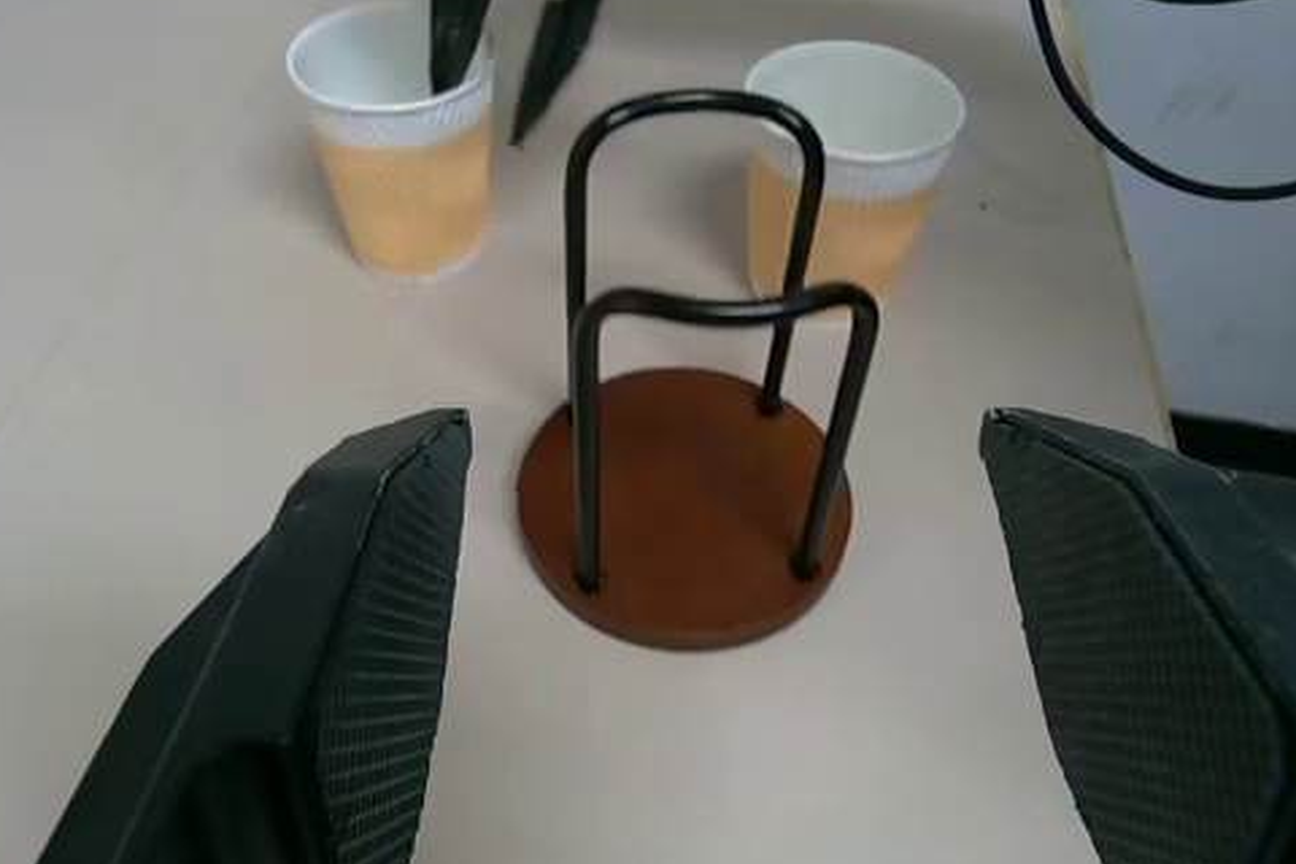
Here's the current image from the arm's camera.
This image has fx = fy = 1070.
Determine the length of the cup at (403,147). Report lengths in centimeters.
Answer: around 10.2 cm
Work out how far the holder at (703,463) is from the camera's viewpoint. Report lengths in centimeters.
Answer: around 34.5 cm
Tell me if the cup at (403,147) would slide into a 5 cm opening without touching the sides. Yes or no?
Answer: no
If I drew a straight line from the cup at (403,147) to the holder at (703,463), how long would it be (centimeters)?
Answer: around 14.6 cm
